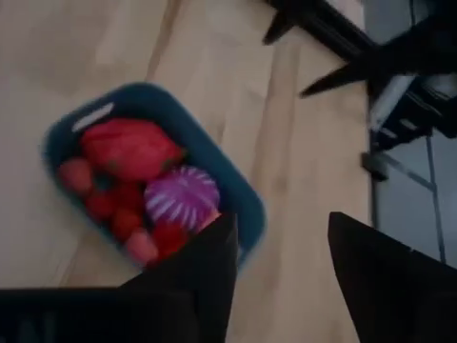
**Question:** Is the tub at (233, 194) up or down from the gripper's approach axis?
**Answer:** down

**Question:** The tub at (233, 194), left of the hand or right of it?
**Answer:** left

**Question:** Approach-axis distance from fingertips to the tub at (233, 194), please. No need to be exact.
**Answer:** 15 cm

